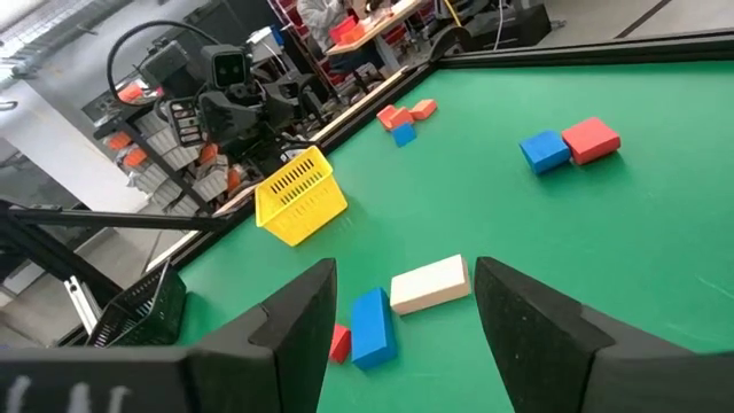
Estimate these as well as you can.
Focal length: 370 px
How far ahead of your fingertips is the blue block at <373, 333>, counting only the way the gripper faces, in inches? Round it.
5 in more.
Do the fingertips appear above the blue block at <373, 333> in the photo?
Yes.
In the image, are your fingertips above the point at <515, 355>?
Yes.
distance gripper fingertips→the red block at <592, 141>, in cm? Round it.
25 cm, roughly.
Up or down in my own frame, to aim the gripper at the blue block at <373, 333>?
It's down.
